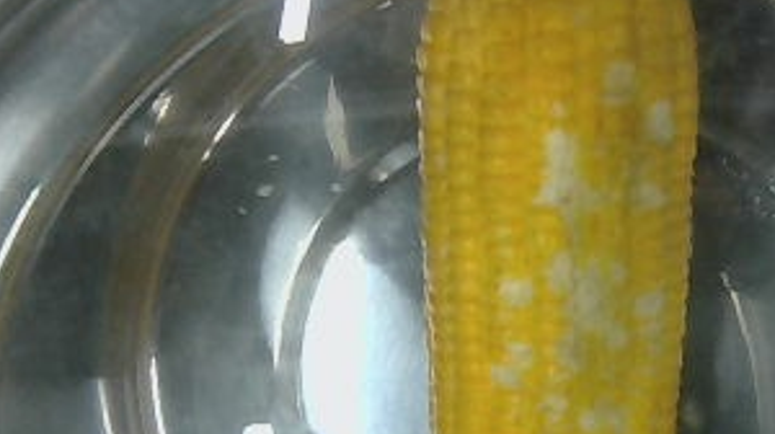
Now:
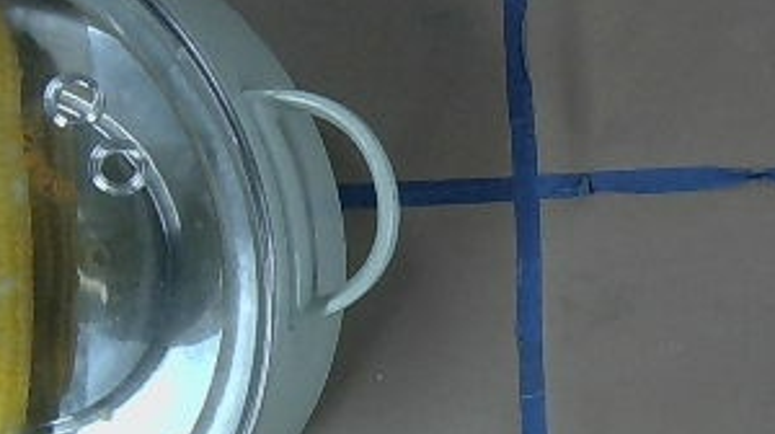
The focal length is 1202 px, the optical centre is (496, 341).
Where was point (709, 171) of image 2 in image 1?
out of view
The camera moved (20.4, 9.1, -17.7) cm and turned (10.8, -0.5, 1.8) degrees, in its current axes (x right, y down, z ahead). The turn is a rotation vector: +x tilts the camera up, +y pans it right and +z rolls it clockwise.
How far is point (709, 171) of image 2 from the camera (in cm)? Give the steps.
Same point in image 1: out of view, so can't triangulate
Depth ≈ 47.5 cm
